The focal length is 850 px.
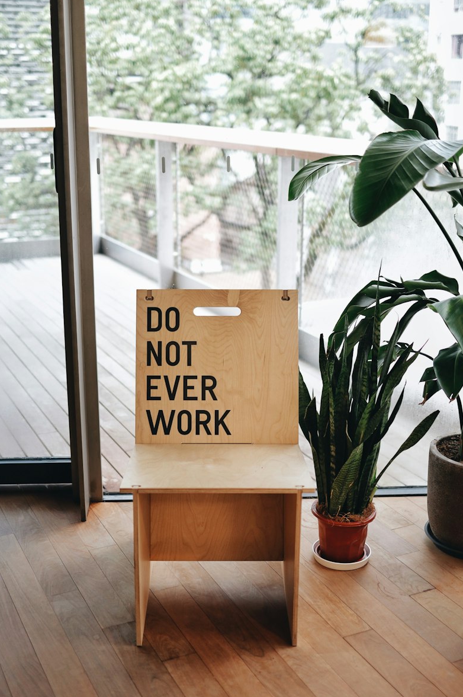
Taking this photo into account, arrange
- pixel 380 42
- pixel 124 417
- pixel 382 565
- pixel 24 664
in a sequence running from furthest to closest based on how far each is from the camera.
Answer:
pixel 380 42 > pixel 124 417 > pixel 382 565 > pixel 24 664

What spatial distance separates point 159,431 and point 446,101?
60.8 inches

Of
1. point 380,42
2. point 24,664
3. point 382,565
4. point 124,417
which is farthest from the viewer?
point 380,42

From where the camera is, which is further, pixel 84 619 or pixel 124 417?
pixel 124 417

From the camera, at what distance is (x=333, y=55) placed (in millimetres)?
7078

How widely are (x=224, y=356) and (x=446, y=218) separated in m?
1.08

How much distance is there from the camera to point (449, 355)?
2205 millimetres

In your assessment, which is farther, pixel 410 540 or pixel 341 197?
pixel 341 197

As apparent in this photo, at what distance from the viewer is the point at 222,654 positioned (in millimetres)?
2047

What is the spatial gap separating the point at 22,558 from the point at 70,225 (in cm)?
100

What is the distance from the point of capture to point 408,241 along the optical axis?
118 inches

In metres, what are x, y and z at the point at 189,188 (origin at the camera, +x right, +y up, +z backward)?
(-0.25, 0.94, -4.99)

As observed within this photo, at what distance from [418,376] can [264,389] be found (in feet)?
3.05

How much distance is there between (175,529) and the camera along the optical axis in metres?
2.26

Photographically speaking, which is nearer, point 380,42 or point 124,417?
point 124,417

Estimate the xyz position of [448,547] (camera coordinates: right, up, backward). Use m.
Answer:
(0.64, -0.59, -2.51)

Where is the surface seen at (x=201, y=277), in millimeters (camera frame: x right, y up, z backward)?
(-179, 423, -5062)

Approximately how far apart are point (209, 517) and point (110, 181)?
11.9ft

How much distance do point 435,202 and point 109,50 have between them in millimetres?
5514

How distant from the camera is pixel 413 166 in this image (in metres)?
1.75

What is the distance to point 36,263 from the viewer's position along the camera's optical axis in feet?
9.15

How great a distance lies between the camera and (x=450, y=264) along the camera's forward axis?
2.89 metres

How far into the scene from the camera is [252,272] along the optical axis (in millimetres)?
4594
